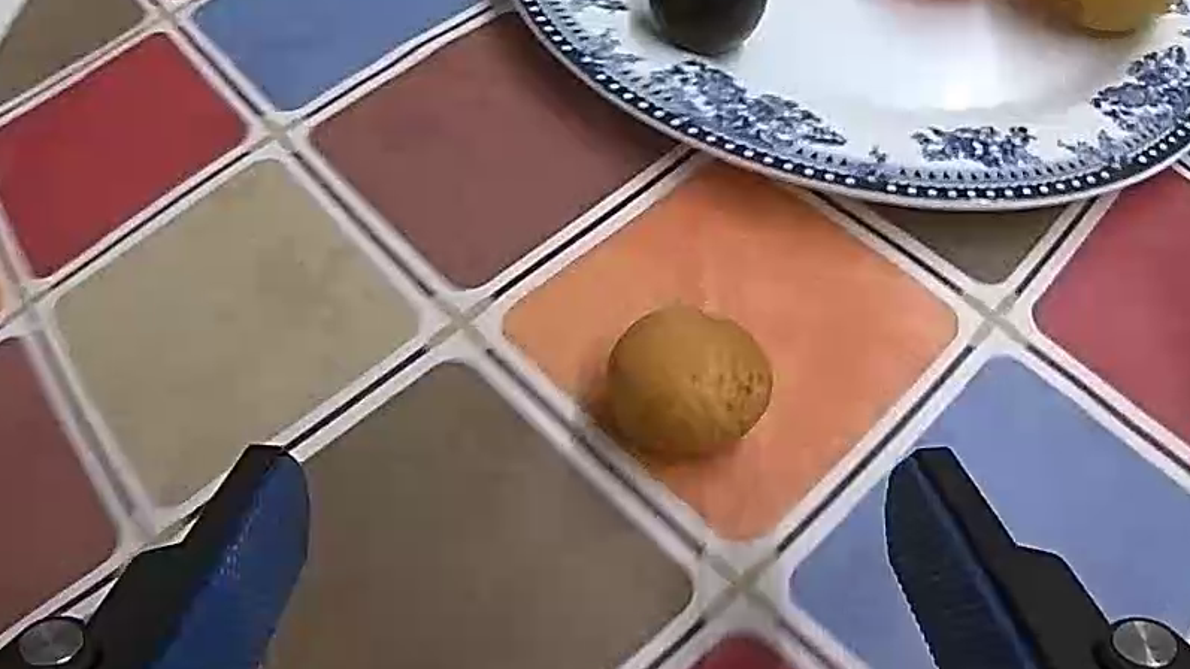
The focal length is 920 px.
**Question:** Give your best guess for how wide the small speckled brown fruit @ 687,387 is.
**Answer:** 2.7 centimetres

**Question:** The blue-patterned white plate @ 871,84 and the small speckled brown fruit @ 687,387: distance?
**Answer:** 10.3 centimetres

